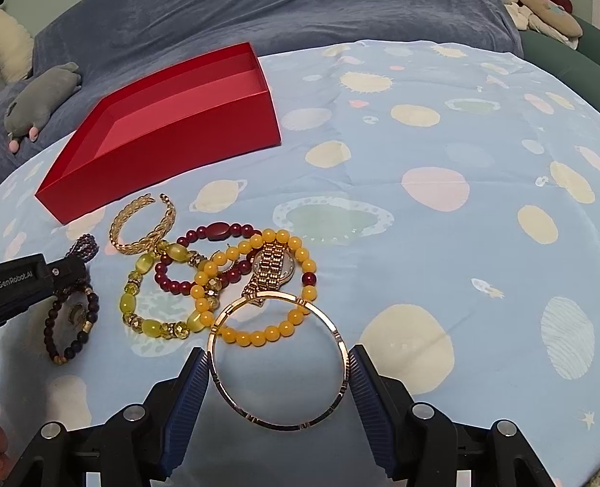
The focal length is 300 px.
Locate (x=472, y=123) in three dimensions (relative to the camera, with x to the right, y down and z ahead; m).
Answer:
(0.164, -0.118, 0.237)

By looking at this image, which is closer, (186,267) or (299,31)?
(186,267)

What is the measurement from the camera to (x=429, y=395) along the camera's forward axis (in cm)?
11.2

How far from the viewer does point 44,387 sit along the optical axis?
5.25 inches

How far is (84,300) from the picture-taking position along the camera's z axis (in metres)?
0.175

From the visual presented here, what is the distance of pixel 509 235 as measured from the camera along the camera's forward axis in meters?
0.156

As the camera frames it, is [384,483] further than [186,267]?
No

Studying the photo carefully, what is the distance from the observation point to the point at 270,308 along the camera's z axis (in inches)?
5.96

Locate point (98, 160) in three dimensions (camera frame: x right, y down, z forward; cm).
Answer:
(-16.5, -7.5, 20.5)

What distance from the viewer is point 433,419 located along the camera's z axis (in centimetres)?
6.5

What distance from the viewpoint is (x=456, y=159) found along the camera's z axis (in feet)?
0.673

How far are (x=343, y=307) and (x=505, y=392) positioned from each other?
0.307 ft

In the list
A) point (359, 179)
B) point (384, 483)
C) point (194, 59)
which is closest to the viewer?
point (384, 483)

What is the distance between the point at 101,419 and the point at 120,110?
43.6cm

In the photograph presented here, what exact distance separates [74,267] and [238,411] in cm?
15.2

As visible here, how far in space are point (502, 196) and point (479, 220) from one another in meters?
0.036

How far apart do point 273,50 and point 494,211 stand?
82.7 centimetres

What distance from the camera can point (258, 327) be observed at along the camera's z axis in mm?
146

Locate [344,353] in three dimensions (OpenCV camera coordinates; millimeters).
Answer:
(20, 49, 128)

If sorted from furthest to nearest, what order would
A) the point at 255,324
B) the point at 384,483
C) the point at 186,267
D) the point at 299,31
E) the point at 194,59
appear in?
1. the point at 299,31
2. the point at 194,59
3. the point at 186,267
4. the point at 255,324
5. the point at 384,483

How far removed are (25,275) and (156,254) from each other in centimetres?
8.8

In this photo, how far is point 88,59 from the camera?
970 millimetres

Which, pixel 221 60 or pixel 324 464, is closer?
pixel 324 464
